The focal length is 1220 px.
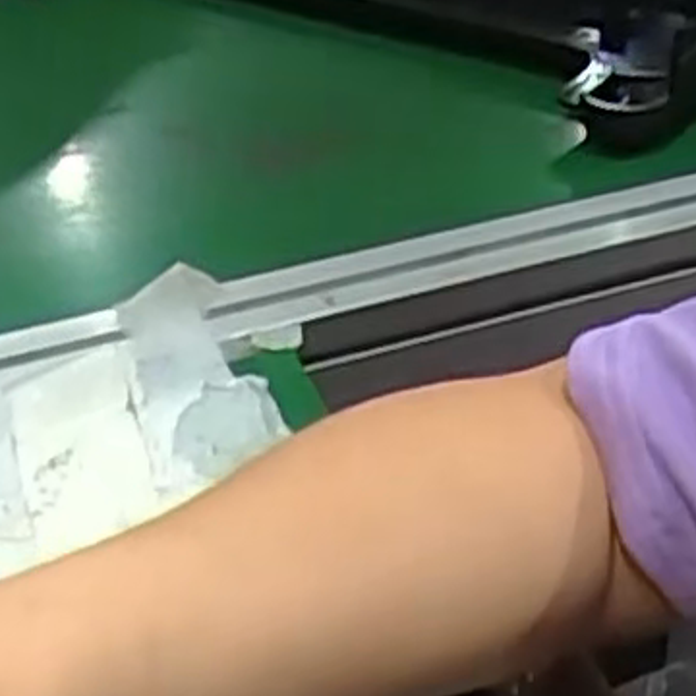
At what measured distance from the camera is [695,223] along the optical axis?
52.0 cm

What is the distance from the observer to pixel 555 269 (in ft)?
1.66

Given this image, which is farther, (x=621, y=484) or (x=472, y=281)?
(x=472, y=281)

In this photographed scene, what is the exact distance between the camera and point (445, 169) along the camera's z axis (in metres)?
0.73

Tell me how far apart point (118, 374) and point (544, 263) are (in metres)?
0.18

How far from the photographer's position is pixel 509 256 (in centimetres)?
50.2

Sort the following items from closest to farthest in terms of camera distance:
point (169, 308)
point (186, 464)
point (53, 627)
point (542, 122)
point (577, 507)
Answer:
point (53, 627) → point (577, 507) → point (186, 464) → point (169, 308) → point (542, 122)

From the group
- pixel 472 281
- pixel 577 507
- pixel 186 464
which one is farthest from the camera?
pixel 472 281

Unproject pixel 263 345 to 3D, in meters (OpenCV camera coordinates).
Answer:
(-0.032, -0.001, 0.468)

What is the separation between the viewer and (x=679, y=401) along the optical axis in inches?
11.19

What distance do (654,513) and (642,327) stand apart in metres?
0.05

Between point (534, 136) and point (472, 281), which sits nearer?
point (472, 281)

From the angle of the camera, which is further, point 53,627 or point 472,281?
point 472,281

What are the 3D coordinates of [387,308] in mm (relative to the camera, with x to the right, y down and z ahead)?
(16, -16, 491)

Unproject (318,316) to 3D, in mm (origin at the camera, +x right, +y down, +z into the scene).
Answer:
(-12, -12, 481)

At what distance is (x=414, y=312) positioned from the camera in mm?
498

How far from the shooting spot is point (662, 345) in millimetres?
297

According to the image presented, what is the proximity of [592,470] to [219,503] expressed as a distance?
10.6cm

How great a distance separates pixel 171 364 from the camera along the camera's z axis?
0.44 m

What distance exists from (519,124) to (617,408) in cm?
37.8

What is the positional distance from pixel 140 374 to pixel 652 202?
0.24 m

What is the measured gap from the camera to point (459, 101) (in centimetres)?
69.6

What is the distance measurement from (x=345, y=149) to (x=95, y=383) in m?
0.35
